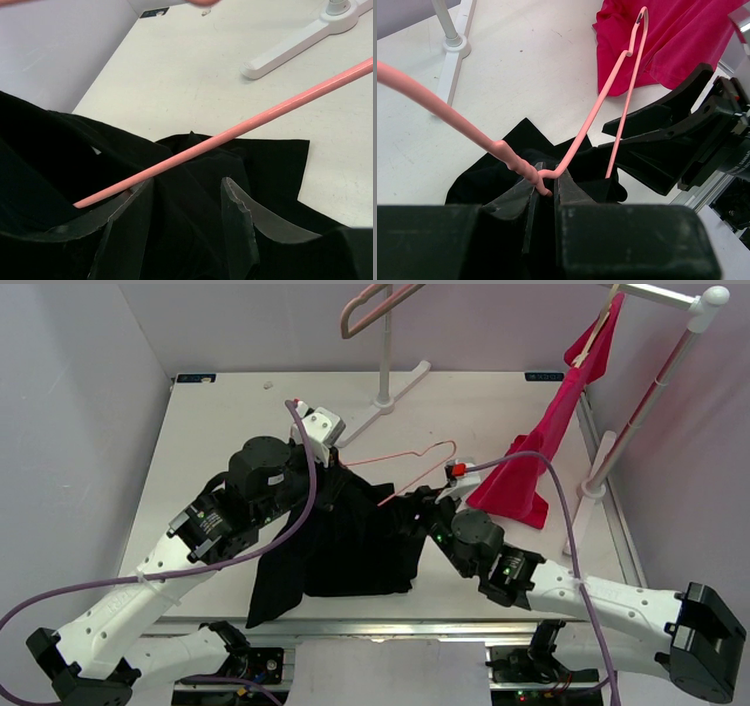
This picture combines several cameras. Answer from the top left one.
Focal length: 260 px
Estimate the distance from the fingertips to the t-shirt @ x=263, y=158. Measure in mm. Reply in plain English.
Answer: The distance from the fingertips to the t-shirt @ x=263, y=158 is 253 millimeters.
